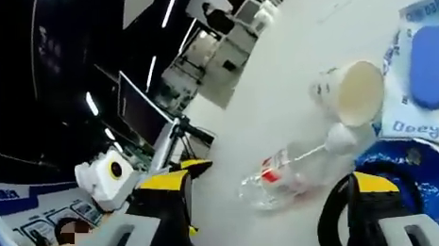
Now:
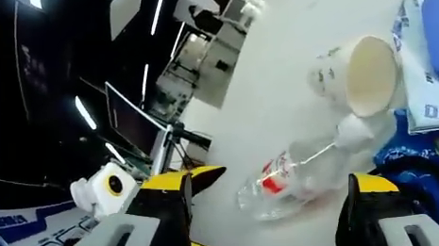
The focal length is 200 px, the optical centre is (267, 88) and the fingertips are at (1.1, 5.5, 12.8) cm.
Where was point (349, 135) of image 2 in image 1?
[336, 140]
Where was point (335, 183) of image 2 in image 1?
[323, 179]
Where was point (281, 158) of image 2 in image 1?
[279, 154]
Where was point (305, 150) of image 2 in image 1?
[301, 149]
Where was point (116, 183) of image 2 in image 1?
[117, 168]
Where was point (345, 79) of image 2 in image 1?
[337, 95]
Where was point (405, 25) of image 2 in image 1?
[396, 53]
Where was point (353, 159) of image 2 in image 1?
[339, 161]
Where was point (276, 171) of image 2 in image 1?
[274, 165]
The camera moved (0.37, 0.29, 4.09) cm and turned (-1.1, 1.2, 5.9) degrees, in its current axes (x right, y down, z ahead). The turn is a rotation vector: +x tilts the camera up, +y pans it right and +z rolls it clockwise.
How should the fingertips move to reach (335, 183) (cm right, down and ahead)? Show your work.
In image 1: (323, 179)
Lens distortion: too large to triangulate
Estimated depth ≈ 17.7 cm
Right of the camera ≈ 6.8 cm
Down from the camera ≈ 9.6 cm
From the fingertips = (right, down, depth) - fingertips = (6.8, 9.6, 17.7) - (1.1, 5.5, 12.8) = (5.7, 4.1, 4.9) cm
Between the fingers? no
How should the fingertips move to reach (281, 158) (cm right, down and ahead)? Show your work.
In image 1: (279, 154)
Lens distortion: small
Without the rotation = (279, 154) rotated by (1.1, -1.2, -5.9) degrees = (281, 148)
Disparity in y = 148 - 158 = -10 px
Pixels from centre = 148 - 88 = 60 px
Depth = (focal length * move down - pixels from centre * move ahead) / disparity = (200 * 0.29 - 60 * 4.09) / (-10) = (58 - 245.4) / (-10) = -187.4 / (-10) = 18.7 cm
Right of the camera ≈ 1.4 cm
Down from the camera ≈ 6.9 cm
From the fingertips = (right, down, depth) - fingertips = (1.4, 6.9, 18.7) - (1.1, 5.5, 12.8) = (0.3, 1.4, 5.9) cm
Between the fingers? no
